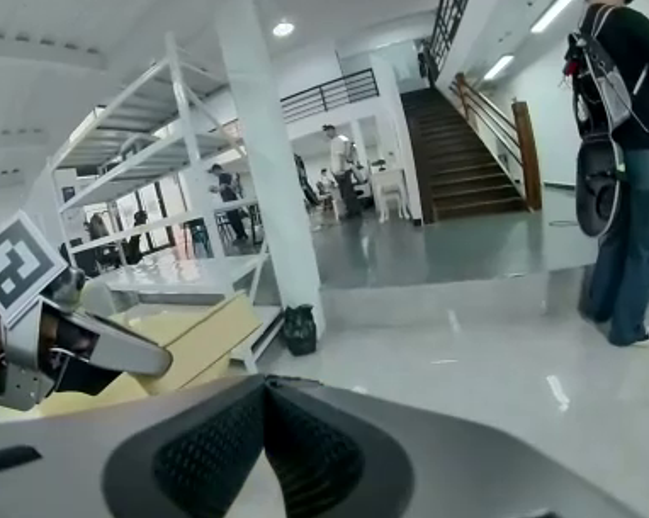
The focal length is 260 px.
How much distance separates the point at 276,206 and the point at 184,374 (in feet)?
4.630

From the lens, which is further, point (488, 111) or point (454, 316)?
point (488, 111)

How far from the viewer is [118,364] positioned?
0.159 metres

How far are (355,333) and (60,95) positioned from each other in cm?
392.4

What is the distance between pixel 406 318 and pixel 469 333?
0.400 meters

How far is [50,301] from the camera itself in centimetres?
11.9

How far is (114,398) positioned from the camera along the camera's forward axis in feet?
1.109

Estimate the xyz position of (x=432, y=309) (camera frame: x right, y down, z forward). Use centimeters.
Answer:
(69.4, 32.4, 163.3)

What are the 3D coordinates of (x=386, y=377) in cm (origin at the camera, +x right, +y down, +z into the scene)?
(33.3, 60.7, 128.4)

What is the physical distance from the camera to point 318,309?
1.809 meters

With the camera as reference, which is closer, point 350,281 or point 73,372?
point 73,372

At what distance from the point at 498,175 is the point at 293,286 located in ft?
11.112

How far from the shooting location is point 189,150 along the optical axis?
1.060m

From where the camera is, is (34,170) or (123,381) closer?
(123,381)

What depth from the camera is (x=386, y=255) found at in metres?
2.321

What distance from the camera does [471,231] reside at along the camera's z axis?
2.506m

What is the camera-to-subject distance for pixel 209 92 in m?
1.498

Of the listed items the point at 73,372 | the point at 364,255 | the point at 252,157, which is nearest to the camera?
the point at 73,372

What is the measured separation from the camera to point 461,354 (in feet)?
4.420

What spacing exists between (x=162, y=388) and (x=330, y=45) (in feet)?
27.414

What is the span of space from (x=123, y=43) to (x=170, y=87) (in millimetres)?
1279

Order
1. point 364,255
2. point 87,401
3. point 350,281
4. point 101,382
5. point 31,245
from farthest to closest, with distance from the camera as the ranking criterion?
1. point 364,255
2. point 350,281
3. point 87,401
4. point 101,382
5. point 31,245

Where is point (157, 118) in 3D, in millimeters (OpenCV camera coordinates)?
(-1279, -1131, 1564)
